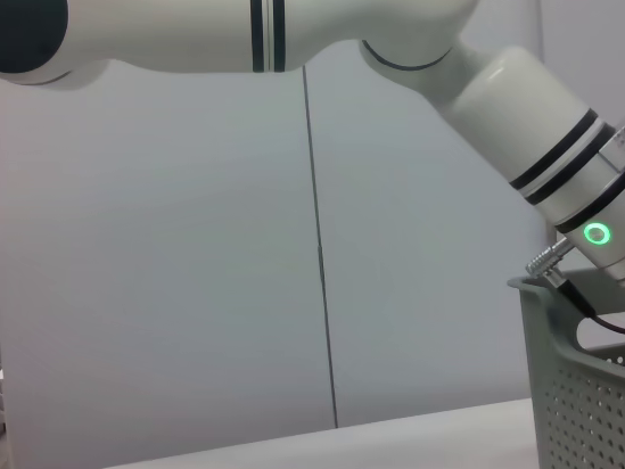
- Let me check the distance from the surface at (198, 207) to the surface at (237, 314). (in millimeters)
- Somewhere around 146 mm.
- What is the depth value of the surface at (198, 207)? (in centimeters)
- 87.2 cm from the camera.
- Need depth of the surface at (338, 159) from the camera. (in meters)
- 0.877 m or so.
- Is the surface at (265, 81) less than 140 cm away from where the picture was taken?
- yes
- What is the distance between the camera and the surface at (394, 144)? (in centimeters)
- I'd estimate 87.9 cm.
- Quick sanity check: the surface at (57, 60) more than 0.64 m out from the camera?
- no
